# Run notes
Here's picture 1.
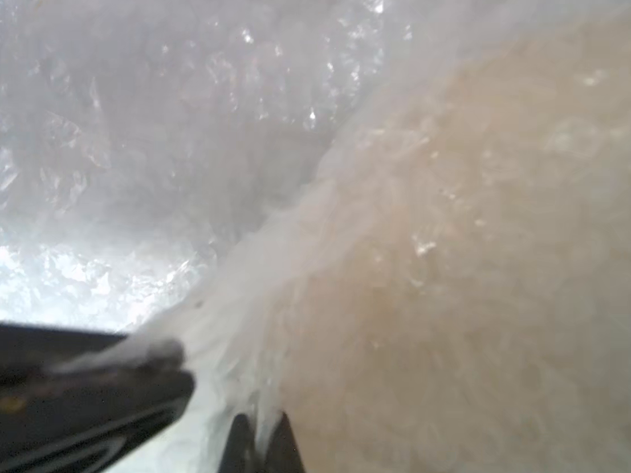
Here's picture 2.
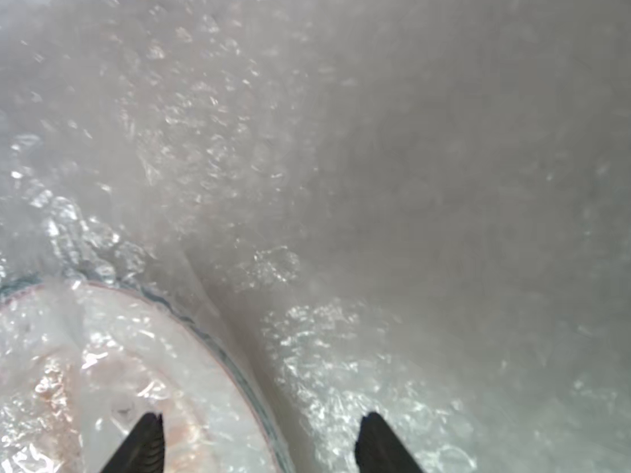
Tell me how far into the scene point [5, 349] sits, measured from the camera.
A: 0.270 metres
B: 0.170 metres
B
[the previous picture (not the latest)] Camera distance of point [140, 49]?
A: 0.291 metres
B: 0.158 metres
B
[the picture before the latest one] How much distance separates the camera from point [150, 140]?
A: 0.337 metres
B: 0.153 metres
B
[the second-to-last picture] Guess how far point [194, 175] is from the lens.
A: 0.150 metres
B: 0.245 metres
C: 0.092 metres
A
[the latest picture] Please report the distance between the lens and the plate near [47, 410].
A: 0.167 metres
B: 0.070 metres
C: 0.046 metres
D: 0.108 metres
A
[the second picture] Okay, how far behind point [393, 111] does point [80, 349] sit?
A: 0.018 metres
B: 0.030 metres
B
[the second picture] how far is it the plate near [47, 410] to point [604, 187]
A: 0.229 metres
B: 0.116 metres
A
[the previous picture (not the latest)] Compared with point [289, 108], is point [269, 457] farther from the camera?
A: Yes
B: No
B
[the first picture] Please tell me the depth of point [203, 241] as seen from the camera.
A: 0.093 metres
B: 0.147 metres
B
